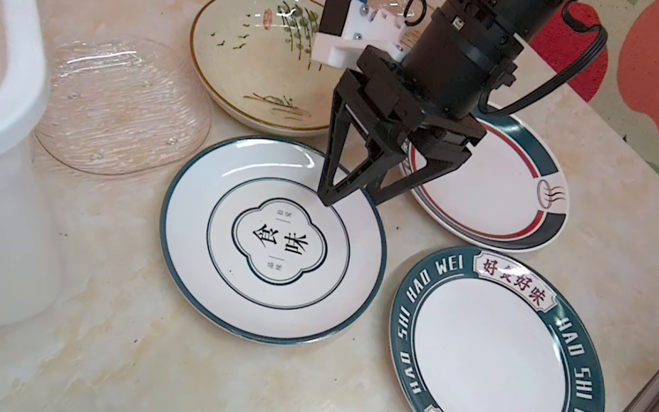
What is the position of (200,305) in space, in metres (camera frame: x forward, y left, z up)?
(0.327, 0.092, -0.066)

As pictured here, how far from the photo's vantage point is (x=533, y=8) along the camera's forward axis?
0.30m

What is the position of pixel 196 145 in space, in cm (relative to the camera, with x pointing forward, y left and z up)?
(42.5, 11.9, 4.7)

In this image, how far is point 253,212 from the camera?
0.40m

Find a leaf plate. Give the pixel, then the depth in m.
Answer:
[251,68], 0.494 m

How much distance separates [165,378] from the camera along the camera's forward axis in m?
0.31

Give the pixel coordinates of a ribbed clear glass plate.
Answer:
(126, 103)

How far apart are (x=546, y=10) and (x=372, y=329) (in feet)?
0.74

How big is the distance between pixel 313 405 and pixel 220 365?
71 mm

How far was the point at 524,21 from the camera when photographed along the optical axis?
1.002ft

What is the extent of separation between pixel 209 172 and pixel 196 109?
3.03 inches

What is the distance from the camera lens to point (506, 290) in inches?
16.67

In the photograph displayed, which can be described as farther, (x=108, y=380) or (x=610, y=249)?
(x=610, y=249)

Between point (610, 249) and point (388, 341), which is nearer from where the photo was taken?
point (388, 341)

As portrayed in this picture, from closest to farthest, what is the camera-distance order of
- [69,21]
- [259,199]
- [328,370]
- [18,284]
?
[18,284], [328,370], [259,199], [69,21]

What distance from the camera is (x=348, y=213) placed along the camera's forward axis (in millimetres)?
423

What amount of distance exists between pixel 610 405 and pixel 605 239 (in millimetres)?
170

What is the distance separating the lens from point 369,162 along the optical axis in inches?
13.26

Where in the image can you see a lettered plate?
(496,363)

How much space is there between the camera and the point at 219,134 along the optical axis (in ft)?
1.45
